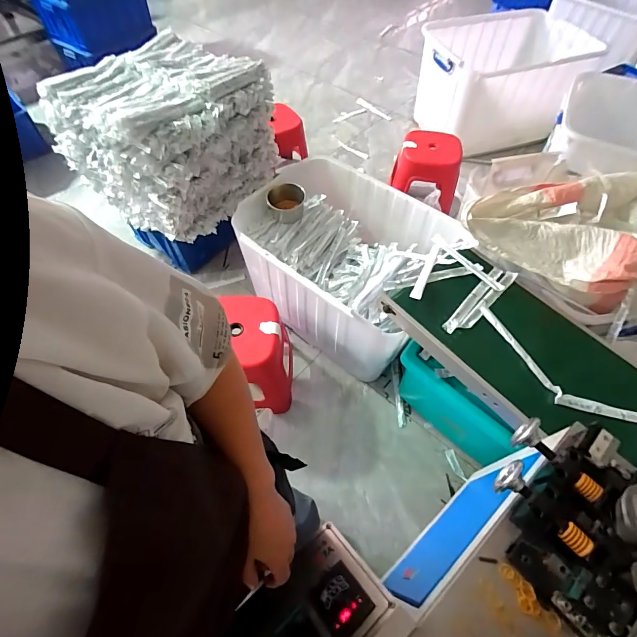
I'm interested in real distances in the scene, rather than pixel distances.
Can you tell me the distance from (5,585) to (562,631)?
0.668m

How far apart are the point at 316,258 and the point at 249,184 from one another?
1.530 feet

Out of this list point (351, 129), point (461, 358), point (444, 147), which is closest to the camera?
point (461, 358)

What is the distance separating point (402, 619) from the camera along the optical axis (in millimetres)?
514

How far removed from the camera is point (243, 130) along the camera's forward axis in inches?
50.95

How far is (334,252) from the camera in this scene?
51.30 inches

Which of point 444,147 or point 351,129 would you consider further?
point 351,129

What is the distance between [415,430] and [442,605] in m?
0.716

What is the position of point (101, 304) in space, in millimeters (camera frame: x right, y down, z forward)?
(-105, -7, 176)

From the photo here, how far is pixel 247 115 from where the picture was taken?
50.21 inches

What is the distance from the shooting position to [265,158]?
4.742ft

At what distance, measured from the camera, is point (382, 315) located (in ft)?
3.679

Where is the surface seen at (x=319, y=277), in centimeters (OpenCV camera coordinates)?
(0.4, -13.6, 121.3)

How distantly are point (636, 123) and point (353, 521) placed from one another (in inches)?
77.20

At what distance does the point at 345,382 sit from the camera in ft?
4.392

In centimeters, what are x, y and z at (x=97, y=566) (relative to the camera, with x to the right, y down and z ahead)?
(-10.9, 12.2, 17.9)

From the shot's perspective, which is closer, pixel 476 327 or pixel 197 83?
pixel 476 327

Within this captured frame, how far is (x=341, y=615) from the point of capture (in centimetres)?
52.6

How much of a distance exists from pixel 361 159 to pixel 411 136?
0.463m

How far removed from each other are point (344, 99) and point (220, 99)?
1.367m

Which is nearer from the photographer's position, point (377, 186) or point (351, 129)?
point (377, 186)

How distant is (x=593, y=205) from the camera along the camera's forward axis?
3.133ft

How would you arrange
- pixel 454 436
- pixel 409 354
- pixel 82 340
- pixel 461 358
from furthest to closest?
1. pixel 454 436
2. pixel 409 354
3. pixel 461 358
4. pixel 82 340
